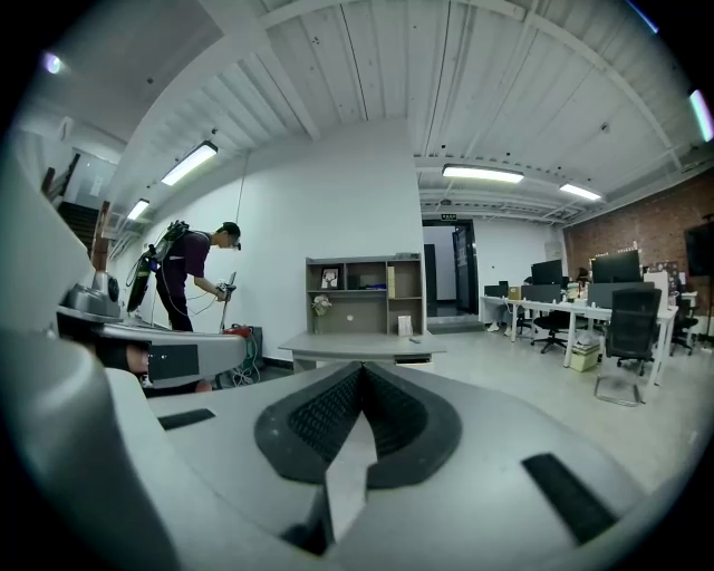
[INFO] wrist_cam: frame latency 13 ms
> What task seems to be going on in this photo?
A person wearing a backpack-like rig seems to be working with some handheld equipment in an office.
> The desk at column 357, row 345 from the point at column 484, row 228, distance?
around 4.30m
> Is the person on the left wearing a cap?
Yes, a dark cap.
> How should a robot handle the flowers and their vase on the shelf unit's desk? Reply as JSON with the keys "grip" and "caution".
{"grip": "hold the vase gently around its body and keep it upright", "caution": "avoid squeezing hard or touching the flowers"}
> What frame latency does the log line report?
The log line reports a frame latency of 13 ms.
